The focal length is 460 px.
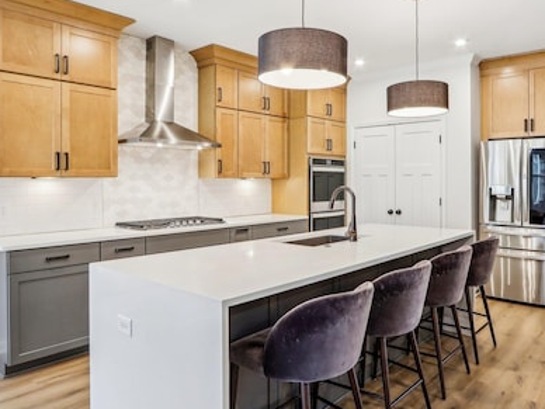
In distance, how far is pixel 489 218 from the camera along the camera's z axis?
4643mm

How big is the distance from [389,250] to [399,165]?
3.01m

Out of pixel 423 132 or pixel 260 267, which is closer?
pixel 260 267

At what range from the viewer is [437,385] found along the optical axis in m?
2.83

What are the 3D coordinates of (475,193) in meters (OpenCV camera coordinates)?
(2.25, -0.12, 4.85)

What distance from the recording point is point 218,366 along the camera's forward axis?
5.40ft

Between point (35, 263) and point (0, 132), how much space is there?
962 millimetres

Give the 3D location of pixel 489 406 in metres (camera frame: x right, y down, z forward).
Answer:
(1.23, 1.15, 2.54)

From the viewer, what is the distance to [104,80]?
3.90 meters

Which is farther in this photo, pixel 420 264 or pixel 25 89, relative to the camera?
pixel 25 89

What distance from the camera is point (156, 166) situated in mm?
4645

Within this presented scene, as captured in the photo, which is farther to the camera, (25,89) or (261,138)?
(261,138)

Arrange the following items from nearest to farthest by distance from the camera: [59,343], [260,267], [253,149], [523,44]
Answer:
[260,267] < [59,343] < [523,44] < [253,149]

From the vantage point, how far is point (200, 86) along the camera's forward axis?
493 cm

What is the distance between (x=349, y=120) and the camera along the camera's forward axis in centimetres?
586

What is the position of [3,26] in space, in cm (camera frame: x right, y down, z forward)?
(-187, -126, 337)

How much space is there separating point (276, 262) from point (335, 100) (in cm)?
385

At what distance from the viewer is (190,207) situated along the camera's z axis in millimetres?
4919

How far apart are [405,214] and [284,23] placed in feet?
8.74

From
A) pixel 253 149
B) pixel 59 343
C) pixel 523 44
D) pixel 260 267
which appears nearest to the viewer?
pixel 260 267

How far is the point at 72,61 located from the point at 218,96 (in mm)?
1453

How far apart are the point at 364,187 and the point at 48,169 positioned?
354 centimetres

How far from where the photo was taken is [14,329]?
3.22m
